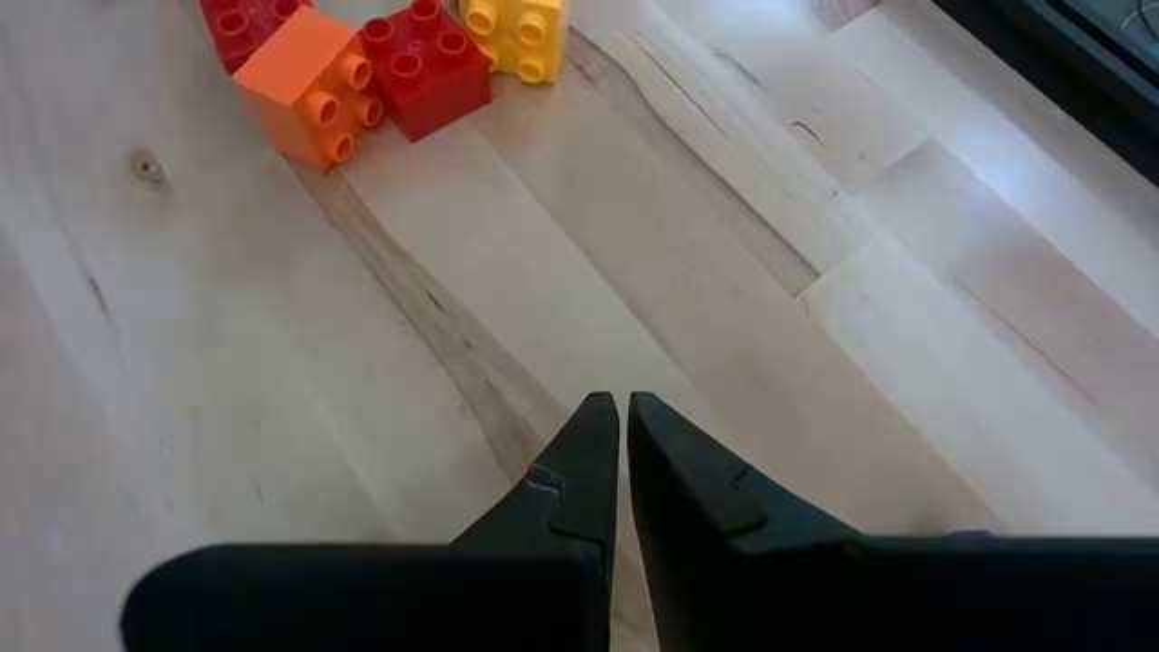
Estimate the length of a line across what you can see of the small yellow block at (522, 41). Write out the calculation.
Actual size ~ 2.8 cm
Edge pixels: (475, 41), (564, 41)
Apparent size = 564 - 475 = 89 px
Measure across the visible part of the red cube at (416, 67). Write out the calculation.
Actual size ~ 3.0 cm
Edge pixels: (379, 87), (470, 41)
Apparent size = sqrt((470 - 379)**2 + (87 - 41)**2) = 102 px
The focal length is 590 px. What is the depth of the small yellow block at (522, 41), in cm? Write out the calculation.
Distance from the camera = focal length * actual size / apparent size = 590 * 2.8 / 89 = 18.6 cm
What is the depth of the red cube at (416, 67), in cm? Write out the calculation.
Distance from the camera = focal length * actual size / apparent size = 590 * 3.0 / 102 = 17.4 cm
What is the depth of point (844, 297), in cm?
18.3
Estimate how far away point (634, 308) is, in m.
0.177
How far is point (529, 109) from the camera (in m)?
0.200
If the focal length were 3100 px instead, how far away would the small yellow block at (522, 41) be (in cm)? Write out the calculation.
Distance from the camera = focal length * actual size / apparent size = 3100 * 2.8 / 89 = 97.5 cm
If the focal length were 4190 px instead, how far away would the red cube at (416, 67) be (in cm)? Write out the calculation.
Distance from the camera = focal length * actual size / apparent size = 4190 * 3.0 / 102 = 123.2 cm
